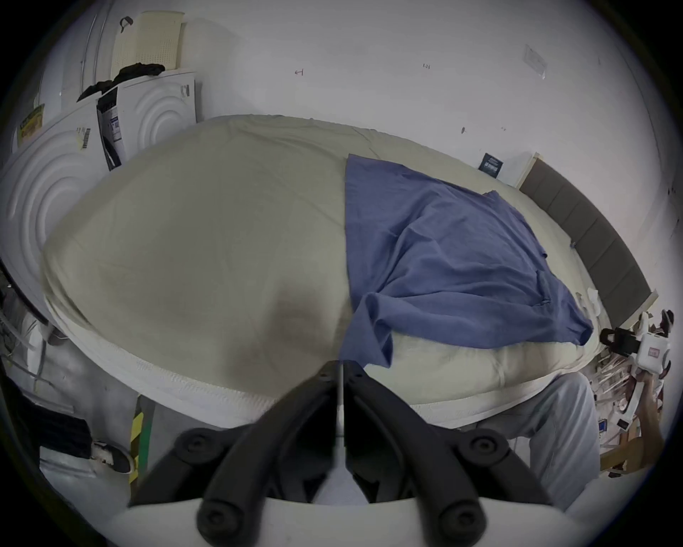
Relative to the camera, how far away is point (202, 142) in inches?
16.95

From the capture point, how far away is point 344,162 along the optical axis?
42.6 cm

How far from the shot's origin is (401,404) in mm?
67

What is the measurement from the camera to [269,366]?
150 mm

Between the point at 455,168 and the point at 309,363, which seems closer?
the point at 309,363

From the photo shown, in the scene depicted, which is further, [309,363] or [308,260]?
[308,260]

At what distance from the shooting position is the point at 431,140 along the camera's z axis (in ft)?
3.118

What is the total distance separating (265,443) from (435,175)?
26.59 inches

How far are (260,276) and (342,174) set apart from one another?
289 mm

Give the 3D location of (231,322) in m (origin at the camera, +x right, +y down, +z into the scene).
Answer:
(-0.101, 0.044, 0.163)

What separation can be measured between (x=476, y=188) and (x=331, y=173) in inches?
21.69

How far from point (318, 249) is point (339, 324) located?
0.098 meters

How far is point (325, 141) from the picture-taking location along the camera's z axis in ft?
1.728

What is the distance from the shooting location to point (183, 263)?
7.38 inches

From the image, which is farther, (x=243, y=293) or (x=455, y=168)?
(x=455, y=168)

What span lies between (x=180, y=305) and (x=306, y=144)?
19.80 inches

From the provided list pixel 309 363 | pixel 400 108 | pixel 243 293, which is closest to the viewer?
pixel 309 363

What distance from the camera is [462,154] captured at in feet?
3.222

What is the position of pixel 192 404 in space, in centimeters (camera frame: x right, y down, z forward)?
(-12.1, 10.5, 11.2)

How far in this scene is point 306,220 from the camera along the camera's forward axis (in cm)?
26.8

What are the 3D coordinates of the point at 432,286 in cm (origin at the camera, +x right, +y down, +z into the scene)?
(10.3, 1.4, 21.6)

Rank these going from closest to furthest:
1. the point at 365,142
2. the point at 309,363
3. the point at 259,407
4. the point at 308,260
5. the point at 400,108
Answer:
1. the point at 259,407
2. the point at 309,363
3. the point at 308,260
4. the point at 365,142
5. the point at 400,108

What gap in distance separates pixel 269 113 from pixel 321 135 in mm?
631
